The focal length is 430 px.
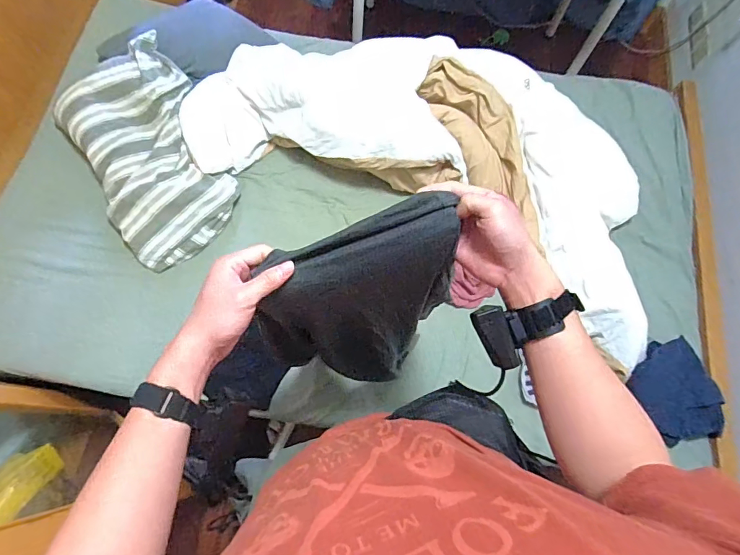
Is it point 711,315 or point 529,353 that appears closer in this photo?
point 529,353

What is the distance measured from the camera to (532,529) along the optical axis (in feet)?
0.816

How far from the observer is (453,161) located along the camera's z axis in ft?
4.058

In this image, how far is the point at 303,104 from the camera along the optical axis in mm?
1193

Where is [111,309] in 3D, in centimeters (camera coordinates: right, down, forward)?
(-71.1, 8.7, 118.3)

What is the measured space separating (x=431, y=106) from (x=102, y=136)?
94.3cm

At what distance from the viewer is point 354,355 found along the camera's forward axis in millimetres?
715

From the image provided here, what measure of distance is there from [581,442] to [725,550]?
192mm

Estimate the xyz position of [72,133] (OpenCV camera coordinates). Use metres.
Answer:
(-0.864, -0.418, 1.250)

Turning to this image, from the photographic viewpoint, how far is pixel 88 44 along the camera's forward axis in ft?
4.677

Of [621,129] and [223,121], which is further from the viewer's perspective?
[621,129]

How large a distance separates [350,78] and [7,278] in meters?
1.091

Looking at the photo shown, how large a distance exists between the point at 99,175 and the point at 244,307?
42.27 inches

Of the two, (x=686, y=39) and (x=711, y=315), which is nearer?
(x=711, y=315)

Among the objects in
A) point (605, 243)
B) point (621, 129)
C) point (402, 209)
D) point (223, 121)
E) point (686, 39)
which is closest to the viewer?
point (402, 209)

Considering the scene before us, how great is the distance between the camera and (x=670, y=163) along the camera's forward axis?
1394 millimetres

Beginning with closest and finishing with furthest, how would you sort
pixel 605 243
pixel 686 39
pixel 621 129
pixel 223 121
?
pixel 605 243 < pixel 223 121 < pixel 621 129 < pixel 686 39

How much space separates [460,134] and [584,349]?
91.4 centimetres

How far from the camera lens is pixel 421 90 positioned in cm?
127.0

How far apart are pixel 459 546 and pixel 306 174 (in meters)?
1.235

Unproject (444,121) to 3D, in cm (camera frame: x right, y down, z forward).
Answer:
(21.2, -44.5, 122.6)

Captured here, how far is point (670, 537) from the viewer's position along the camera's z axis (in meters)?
0.246

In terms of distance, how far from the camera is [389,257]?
48.4 cm
